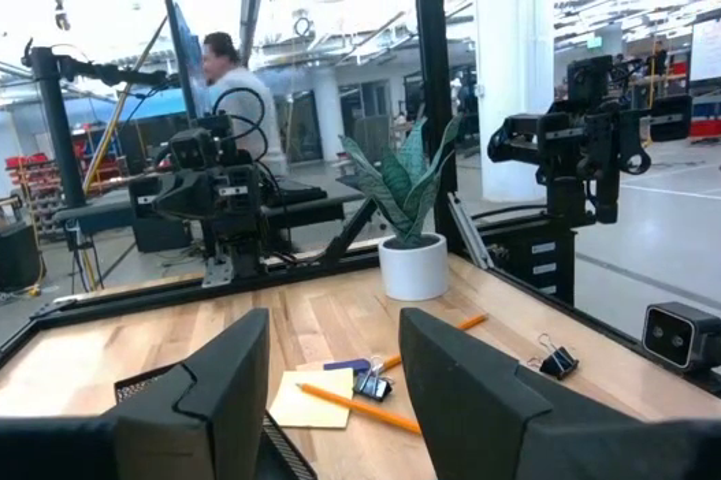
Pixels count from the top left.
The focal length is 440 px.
Say how the jaws should travel, in their own frame, to arrive at the black binder clip at (560, 364). In centimetres, please. -> Expressed in the hand's own frame, the displacement to the black binder clip at (560, 364) is 23.0 centimetres right, 17.8 centimetres down and 24.4 centimetres forward.
so is the blue eraser left of the tool tip or what
(yes/no) -> No
Distance the end effector must still advance to draw level with the blue eraser, in centimetres? -> The forward offset of the blue eraser from the gripper's fingertips along the approach axis is 30.5 centimetres.
Gripper-frame vertical error to the blue eraser, in centimetres? -> To line the gripper up with the blue eraser in its own frame, it must move 21.9 centimetres down.
